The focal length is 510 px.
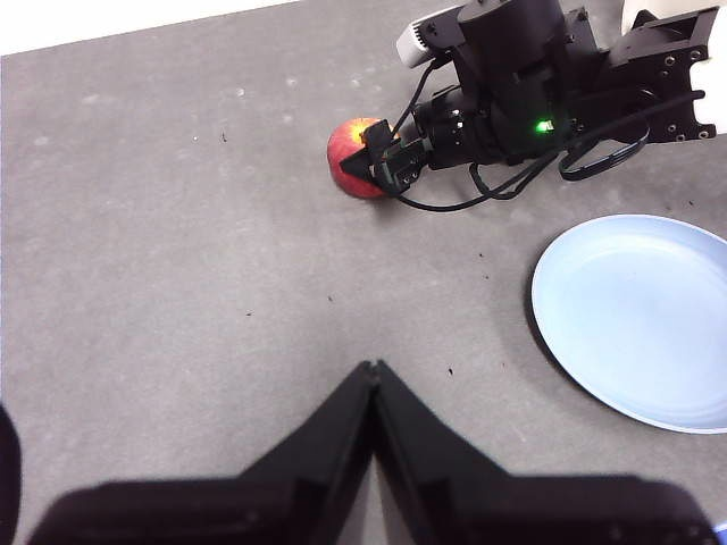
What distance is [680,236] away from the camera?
1.496 ft

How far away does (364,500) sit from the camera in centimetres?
10.5

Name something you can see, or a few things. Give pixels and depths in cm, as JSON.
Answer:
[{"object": "apple", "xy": [341, 144], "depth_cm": 48.6}, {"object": "blue plate", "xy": [636, 318], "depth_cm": 42.1}]

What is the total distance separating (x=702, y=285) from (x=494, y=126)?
0.743 ft

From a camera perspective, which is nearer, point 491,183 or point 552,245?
point 552,245

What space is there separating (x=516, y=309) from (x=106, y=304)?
35.9 cm

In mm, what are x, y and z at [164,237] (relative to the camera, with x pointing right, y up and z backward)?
(-203, 35, -505)

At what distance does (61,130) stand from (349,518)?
0.672 m

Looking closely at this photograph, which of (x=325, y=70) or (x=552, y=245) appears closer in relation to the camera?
(x=552, y=245)

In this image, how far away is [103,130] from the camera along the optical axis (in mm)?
610

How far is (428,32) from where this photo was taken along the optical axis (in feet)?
1.264

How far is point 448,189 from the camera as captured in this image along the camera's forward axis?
52.7 centimetres

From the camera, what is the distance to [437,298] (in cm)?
45.0

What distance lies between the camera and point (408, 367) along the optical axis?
41.2 centimetres

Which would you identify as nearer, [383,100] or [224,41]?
[383,100]

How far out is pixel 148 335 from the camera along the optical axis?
0.439 metres

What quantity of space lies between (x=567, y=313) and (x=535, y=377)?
63 millimetres

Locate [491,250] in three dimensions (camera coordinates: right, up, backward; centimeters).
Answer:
(11.0, 2.1, -47.8)
